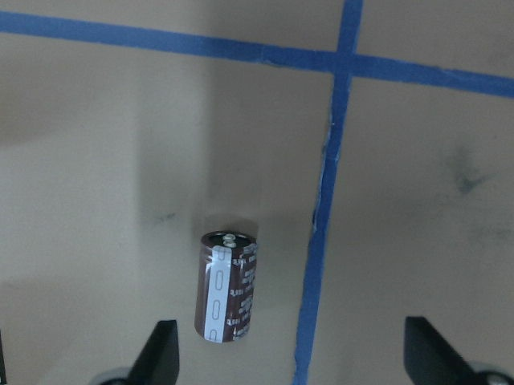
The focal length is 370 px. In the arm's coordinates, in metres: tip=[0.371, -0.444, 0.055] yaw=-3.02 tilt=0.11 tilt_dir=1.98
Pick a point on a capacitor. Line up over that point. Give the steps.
Capacitor: pixel (229, 252)
Where the gripper would land: (277, 273)
Error right in the picture ≈ -0.025 m
Error up in the picture ≈ 0.024 m
Picture right, in the arm's axes = (cos(yaw), sin(yaw)) = (cos(-3.02), sin(-3.02)) = (-0.993, -0.121)
Picture up, in the arm's axes = (-sin(yaw), cos(yaw)) = (0.121, -0.993)
Move = error right × picture right + error up × picture up = -0.025 × (-0.993, -0.121) + 0.024 × (0.121, -0.993) = (0.028, -0.021) m
Target = tip + move = (0.371, -0.444) + (0.028, -0.021) = (0.399, -0.465) m
Length of the move = √(0.028² + (-0.021)²) = 0.035 m
Lined up before the move (within 0.02 m)? 0.035 ≥ 0.02, so no
